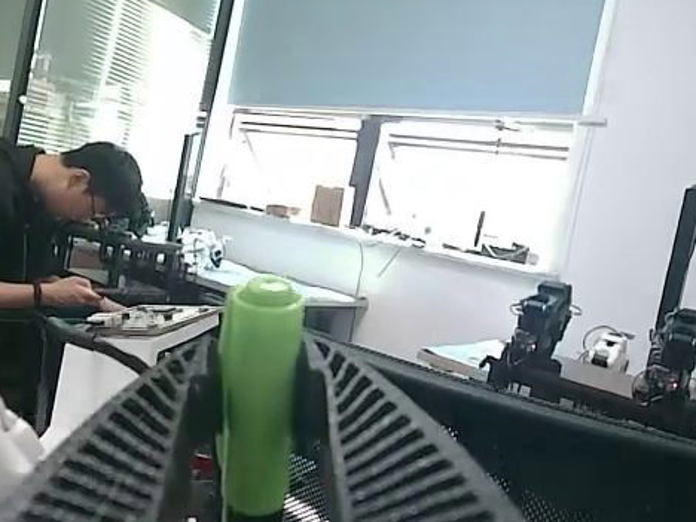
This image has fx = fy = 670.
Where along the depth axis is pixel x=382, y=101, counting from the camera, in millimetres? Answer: 2752 mm
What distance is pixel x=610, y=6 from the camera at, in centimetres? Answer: 222.8 cm
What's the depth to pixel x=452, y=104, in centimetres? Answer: 254.9 cm
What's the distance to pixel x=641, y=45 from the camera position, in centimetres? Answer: 220.3 cm
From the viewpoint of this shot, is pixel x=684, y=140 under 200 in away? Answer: yes
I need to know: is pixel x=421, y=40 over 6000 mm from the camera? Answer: no
